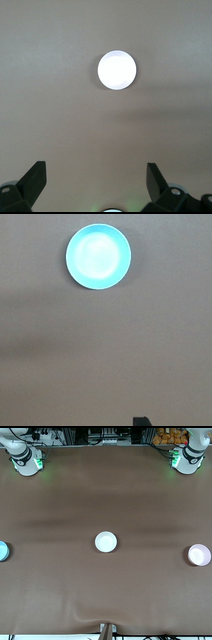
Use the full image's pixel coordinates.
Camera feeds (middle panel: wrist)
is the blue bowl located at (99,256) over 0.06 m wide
Yes
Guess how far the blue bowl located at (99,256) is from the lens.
0.584 m
